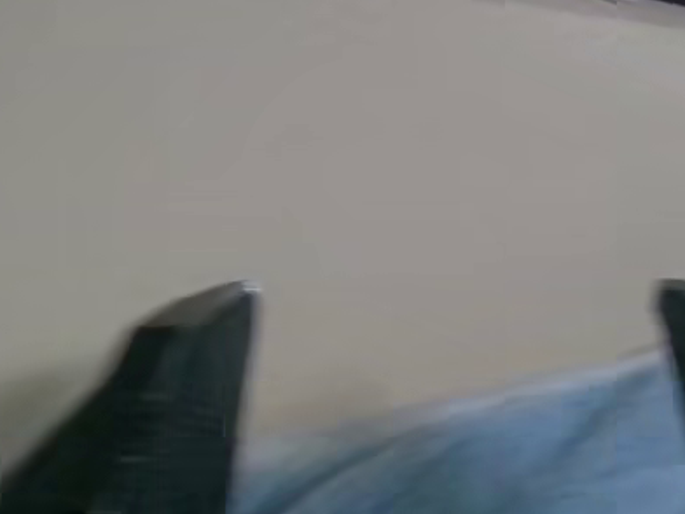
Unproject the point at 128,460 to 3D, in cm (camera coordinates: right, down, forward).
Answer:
(-1.9, 1.8, 6.3)

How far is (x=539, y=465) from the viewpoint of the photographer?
5.21 inches

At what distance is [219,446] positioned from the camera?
0.288 feet

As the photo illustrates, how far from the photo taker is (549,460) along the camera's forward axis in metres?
0.134

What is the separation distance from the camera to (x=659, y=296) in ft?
0.361

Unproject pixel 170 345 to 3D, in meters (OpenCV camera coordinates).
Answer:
(-0.019, 0.010, 0.079)

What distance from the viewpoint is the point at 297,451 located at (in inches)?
4.95

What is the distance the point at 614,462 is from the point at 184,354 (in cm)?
9.8

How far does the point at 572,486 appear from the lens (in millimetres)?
128

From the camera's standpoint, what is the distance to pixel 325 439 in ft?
0.425

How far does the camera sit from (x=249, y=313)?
0.108m

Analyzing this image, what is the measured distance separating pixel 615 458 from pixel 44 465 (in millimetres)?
111

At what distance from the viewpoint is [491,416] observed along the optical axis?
14.4 centimetres

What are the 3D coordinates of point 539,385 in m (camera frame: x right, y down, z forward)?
(0.045, 0.030, 0.156)

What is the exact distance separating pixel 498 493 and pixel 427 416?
0.022 meters

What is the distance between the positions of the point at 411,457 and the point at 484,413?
0.023m
